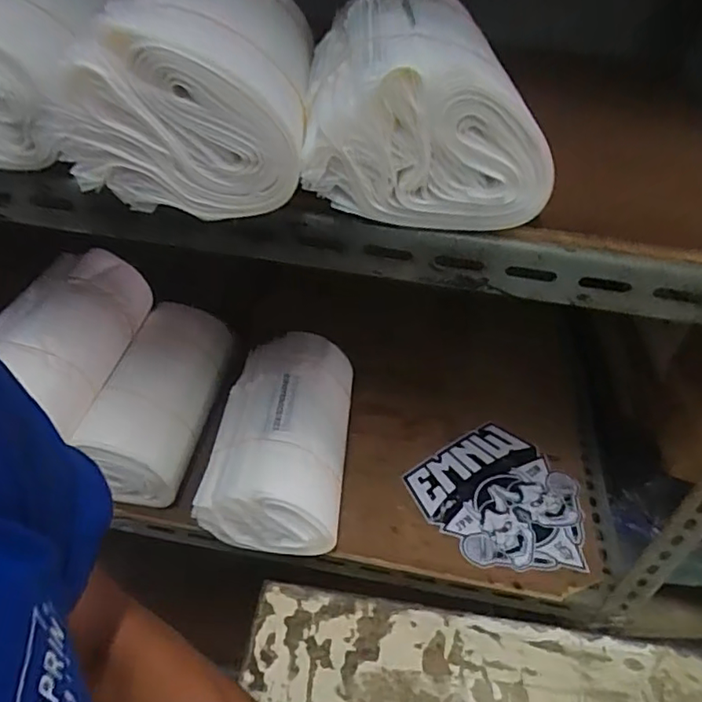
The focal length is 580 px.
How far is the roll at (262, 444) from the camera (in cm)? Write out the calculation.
Endpoints: (291, 331), (270, 553)
Actual size ≈ 26.9 cm
Size in pixels = sqrt((291 - 270)^2 + (553 - 331)^2) = 223 px
Distance from the camera = focal length * actual size / size in pixels = 580 * 26.9 / 223 = 70.0 cm
